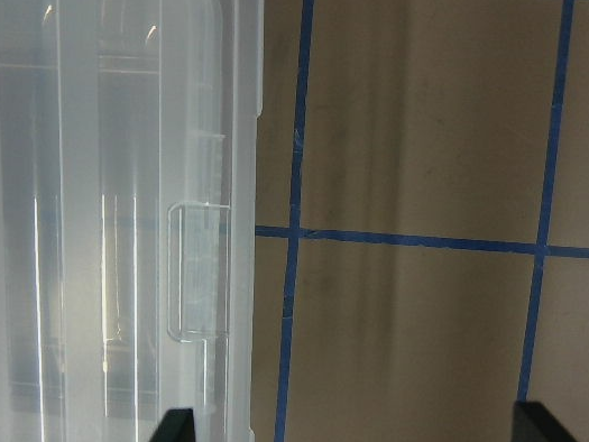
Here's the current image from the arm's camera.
<question>How much distance lies between the surface at <466, 211> and the surface at <384, 421>, point to point? (in inches) Round it. Digits only.</question>
<answer>9</answer>
<question>How far off is the surface at <244, 421> from whoever took this picture? (in inches) Round it. Digits only.</question>
<answer>14</answer>
<question>What's the distance between the surface at <445, 287> and the surface at <402, 199>? (in inches) Round it. Digits only.</question>
<answer>4</answer>
<question>What distance separates the surface at <487, 241> from the surface at <495, 369>? (in inches) Round it. Digits only.</question>
<answer>5</answer>
